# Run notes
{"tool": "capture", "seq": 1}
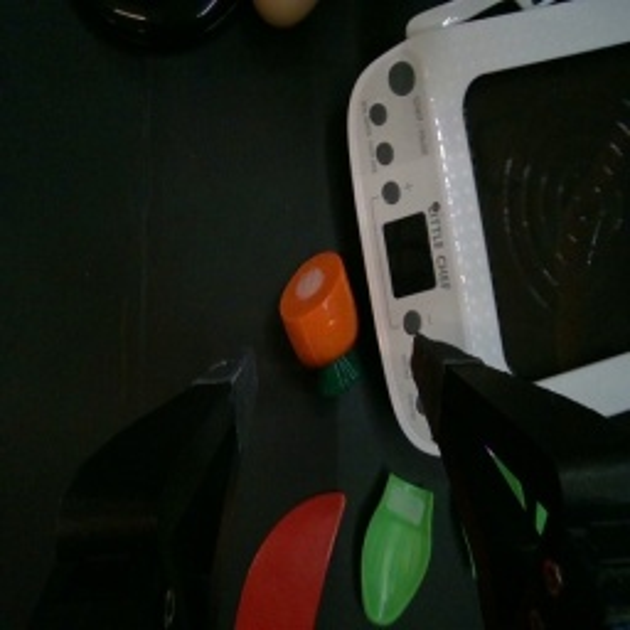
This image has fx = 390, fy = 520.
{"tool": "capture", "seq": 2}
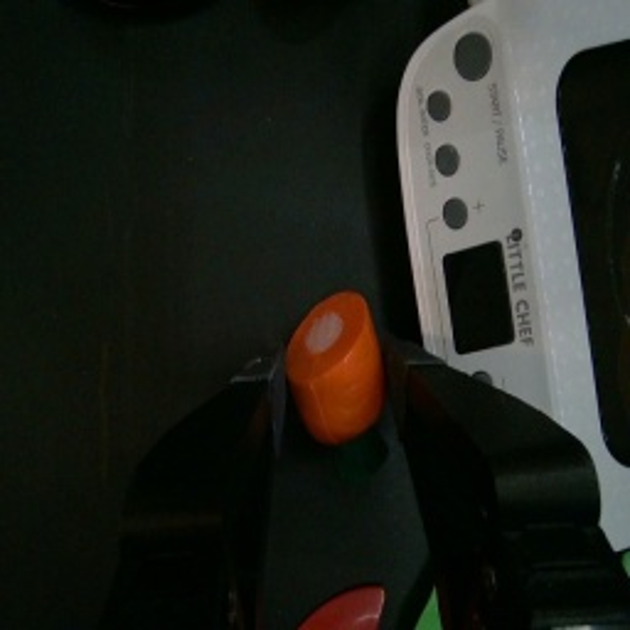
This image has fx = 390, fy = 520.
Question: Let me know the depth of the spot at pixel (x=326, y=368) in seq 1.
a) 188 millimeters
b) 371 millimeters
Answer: a) 188 millimeters

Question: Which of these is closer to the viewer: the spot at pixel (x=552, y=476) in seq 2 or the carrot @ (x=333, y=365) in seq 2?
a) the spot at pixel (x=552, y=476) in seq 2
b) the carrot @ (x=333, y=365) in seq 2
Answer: a) the spot at pixel (x=552, y=476) in seq 2

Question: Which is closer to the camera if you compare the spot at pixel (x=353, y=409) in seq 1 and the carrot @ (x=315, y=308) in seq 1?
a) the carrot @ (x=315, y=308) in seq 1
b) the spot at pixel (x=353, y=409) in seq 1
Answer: a) the carrot @ (x=315, y=308) in seq 1

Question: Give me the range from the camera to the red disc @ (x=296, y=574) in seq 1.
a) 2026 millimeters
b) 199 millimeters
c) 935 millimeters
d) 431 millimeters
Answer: b) 199 millimeters

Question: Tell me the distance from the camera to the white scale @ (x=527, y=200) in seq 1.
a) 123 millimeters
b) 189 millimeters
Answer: b) 189 millimeters

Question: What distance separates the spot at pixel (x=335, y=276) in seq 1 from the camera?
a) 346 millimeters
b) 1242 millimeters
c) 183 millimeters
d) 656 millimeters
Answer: c) 183 millimeters

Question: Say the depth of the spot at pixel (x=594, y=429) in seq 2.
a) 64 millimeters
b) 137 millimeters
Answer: b) 137 millimeters

